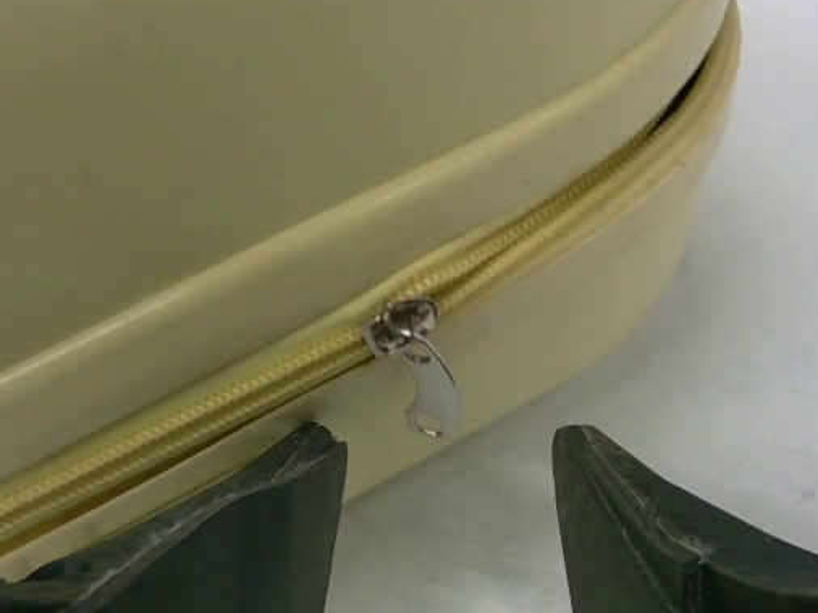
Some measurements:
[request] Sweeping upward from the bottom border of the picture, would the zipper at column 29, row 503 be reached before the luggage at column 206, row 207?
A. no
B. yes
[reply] B
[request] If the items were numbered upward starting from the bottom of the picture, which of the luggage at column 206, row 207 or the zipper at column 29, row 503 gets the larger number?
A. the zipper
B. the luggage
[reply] B
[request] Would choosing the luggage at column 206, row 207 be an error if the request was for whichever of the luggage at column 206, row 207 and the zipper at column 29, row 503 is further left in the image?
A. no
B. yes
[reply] B
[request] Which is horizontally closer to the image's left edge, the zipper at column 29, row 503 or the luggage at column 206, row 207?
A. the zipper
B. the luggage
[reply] A
